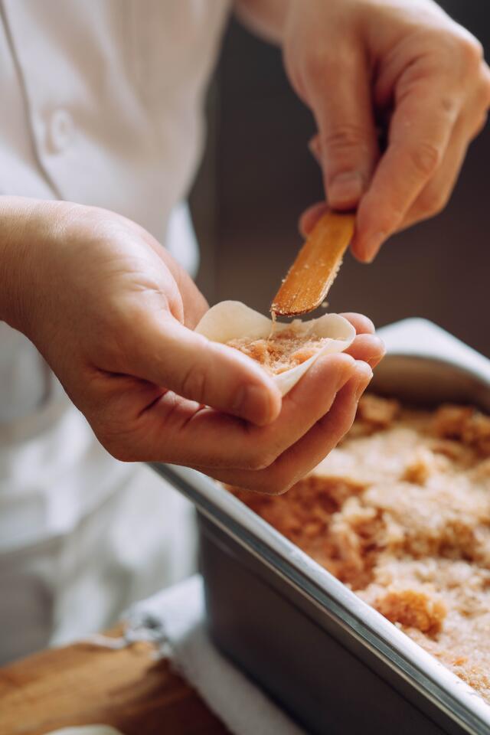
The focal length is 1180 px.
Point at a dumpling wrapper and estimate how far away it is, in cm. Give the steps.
Pixel: (261, 328)
Edges: (201, 321), (348, 345)
Apparent size = sqrt((348 - 201)^2 + (345 - 321)^2) = 149 px
Real size ≈ 6.3 cm
Distance = focal length * real size / apparent size = 1180 * 6.3 / 149 = 49.9 cm
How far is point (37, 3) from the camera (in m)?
0.596
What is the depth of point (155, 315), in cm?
42.0
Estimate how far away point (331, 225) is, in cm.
58.1
